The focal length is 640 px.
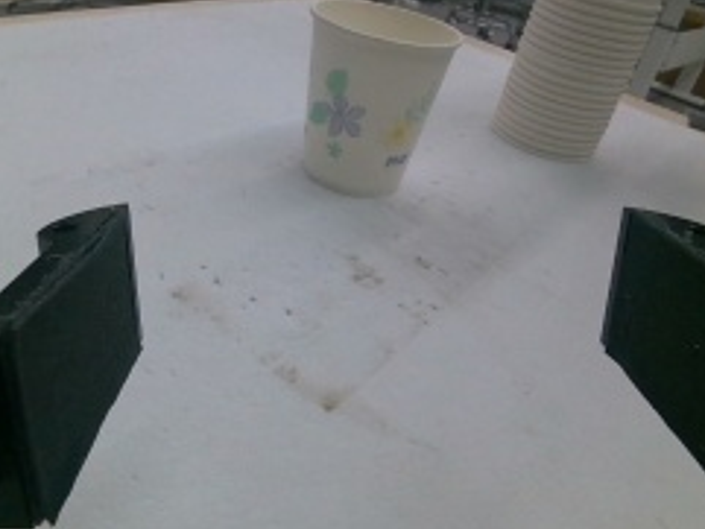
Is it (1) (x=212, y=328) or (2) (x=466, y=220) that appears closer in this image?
(1) (x=212, y=328)

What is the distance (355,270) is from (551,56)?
216 mm

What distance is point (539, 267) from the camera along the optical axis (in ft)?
0.991

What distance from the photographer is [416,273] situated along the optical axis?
0.903 ft

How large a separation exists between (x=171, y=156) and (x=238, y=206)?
53mm

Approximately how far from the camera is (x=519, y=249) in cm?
31.0

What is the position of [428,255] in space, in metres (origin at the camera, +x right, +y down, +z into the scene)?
(0.034, -0.004, 0.289)

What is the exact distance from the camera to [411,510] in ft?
0.587

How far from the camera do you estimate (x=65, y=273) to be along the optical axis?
0.076 meters

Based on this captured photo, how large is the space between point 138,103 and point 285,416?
23.5 centimetres

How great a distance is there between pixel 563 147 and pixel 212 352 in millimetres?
289

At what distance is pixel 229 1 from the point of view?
1.880ft

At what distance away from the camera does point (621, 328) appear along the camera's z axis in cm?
11.1

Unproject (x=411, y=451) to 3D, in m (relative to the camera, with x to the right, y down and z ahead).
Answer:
(0.017, 0.056, 0.196)

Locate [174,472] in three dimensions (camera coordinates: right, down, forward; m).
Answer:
(-0.048, 0.056, 0.171)

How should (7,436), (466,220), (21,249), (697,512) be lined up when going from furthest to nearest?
(466,220) > (21,249) > (697,512) > (7,436)

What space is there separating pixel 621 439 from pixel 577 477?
1.10 inches

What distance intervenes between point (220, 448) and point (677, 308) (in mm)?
130

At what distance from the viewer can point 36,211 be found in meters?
0.252

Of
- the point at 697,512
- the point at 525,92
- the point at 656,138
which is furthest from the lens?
the point at 656,138

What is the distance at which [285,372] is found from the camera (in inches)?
8.27

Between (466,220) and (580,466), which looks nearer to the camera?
(580,466)

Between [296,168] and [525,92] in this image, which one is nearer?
[296,168]
